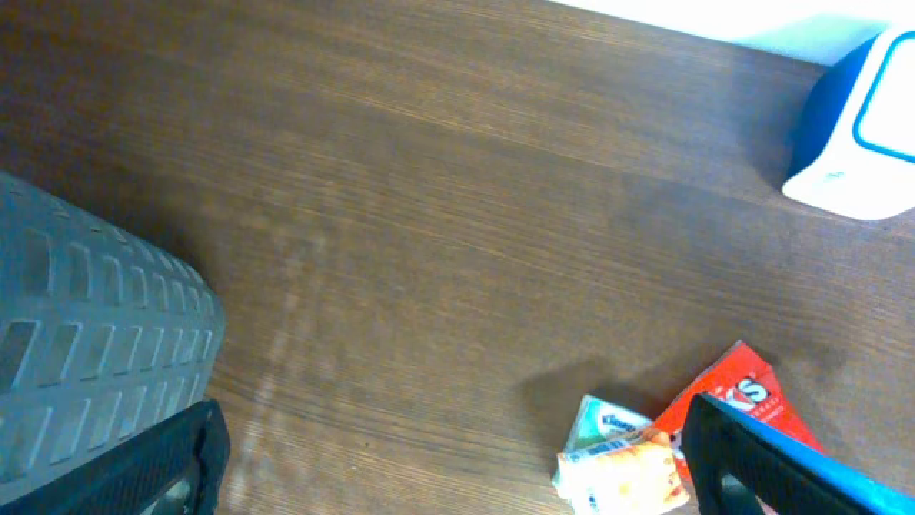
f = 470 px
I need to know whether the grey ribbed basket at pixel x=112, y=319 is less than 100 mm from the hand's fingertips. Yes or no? no
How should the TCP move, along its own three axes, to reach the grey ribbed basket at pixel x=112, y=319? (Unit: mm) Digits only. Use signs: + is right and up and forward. [-168, -53, 116]
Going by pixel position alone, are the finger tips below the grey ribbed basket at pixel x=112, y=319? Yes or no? yes
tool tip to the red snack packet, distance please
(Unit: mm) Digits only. 353
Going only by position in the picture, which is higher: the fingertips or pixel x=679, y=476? the fingertips
